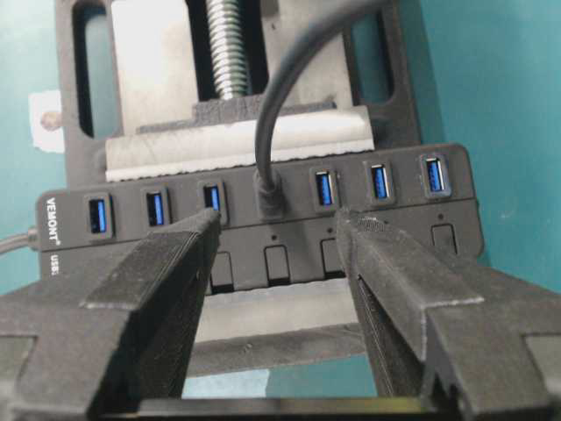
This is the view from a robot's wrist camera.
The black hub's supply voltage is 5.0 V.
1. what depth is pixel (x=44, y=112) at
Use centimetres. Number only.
27.4
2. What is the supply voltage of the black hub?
5.0 V
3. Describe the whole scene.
A black VEMONT USB hub with a row of blue ports is held in a metal vise on a teal surface. A thick dark cable rises from the middle of the hub, and another cable leaves its left end. Two dark gripper fingers reach in from the bottom of the view.
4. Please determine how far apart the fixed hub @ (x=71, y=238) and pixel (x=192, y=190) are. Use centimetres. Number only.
4.7
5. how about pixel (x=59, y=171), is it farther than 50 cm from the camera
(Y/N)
N.
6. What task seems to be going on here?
Plugging in or unplugging a USB cable
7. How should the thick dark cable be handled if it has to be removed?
Grip it by the plug at its end and pull straight out, rather than tugging on the cord.
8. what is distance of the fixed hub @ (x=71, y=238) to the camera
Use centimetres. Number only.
20.7
